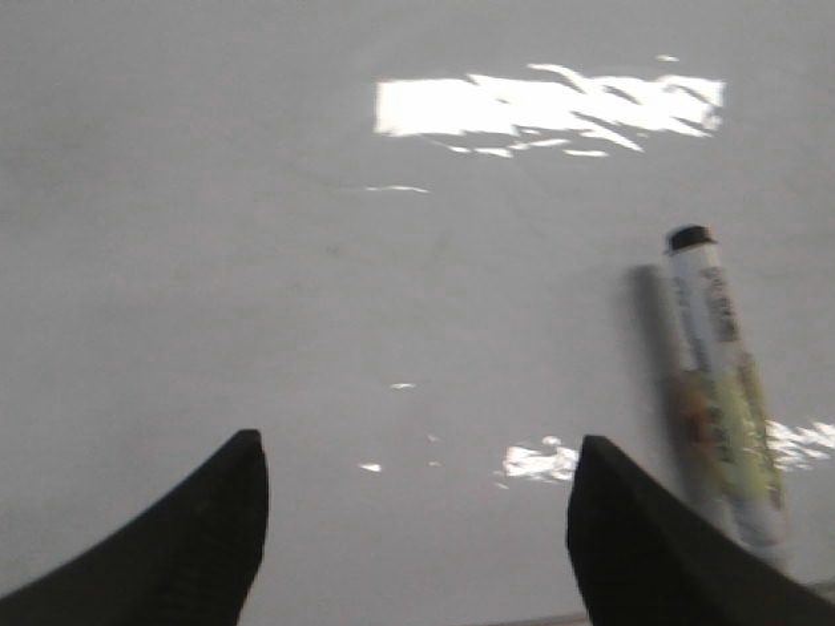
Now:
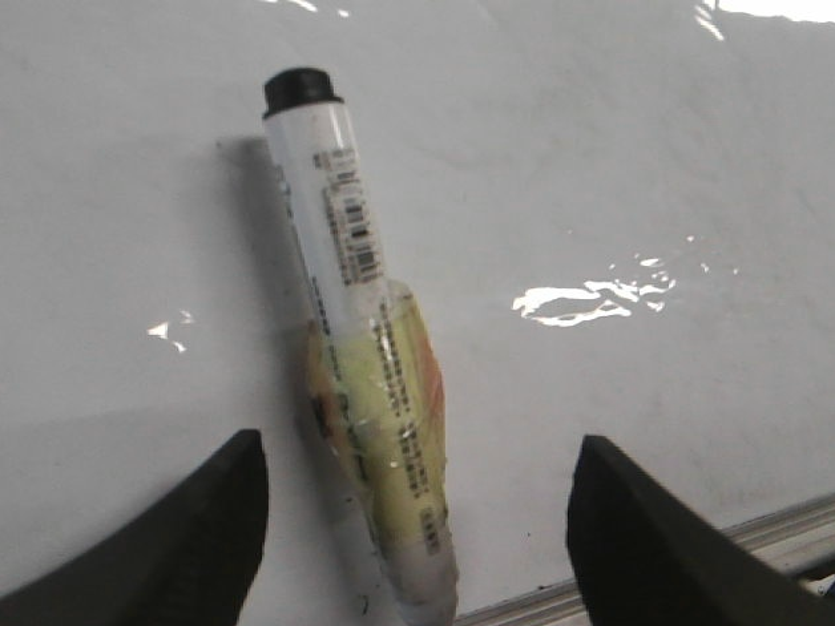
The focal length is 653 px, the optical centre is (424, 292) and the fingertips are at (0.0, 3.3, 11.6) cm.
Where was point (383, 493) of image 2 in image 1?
[741, 469]
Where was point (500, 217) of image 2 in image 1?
[799, 310]
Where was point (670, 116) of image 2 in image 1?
out of view
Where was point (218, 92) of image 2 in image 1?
[629, 241]
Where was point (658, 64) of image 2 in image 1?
out of view
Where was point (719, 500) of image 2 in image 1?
out of view
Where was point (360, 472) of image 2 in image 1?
[723, 457]
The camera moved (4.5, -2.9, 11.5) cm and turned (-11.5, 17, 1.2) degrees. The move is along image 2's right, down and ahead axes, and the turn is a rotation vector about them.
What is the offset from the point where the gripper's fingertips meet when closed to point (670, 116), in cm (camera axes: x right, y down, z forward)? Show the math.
Same point in image 1: out of view, so can't triangulate
Depth by eye: about 19.7 cm
Right of the camera = (x - centre x) * depth / focal length = (670 - 424) * 19.7 / 653 = 7.4 cm
Down from the camera = (y - centre y) * depth / focal length = (116 - 292) * 19.7 / 653 = -5.3 cm
Offset = (right, down, depth) - fingertips = (7.4, -5.3, 19.7) - (0.0, 3.3, 11.6) = (7.4, -8.6, 8.1) cm
Would the fingertips close on that exact spot? no
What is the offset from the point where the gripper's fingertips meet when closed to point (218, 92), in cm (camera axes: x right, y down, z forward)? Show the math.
Same point in image 1: (629, 241)
Lens distortion: small
With the camera's turn undone = (629, 241) rotated by (11.5, -17, -1.2) degrees = (429, 108)
Parallax in x = 429 - 218 = 211 px
Pixels from centre = 429 - 424 = 5 px
Depth = (focal length * move right - pixels from centre * move ahead) / parallax = (653 * 4.5 - 5 * 11.5) / 211 = (2938.5 - 57.5) / 211 = 2881 / 211 = 13.7 cm
Right of the camera = (x - centre x) * depth / focal length = (218 - 424) * 13.7 / 653 = -4.3 cm
Down from the camera = (y - centre y) * depth / focal length = (92 - 292) * 13.7 / 653 = -4.2 cm
Offset = (right, down, depth) - fingertips = (-4.3, -4.2, 13.7) - (0.0, 3.3, 11.6) = (-4.3, -7.5, 2.1) cm
Would the fingertips close on that exact spot? no
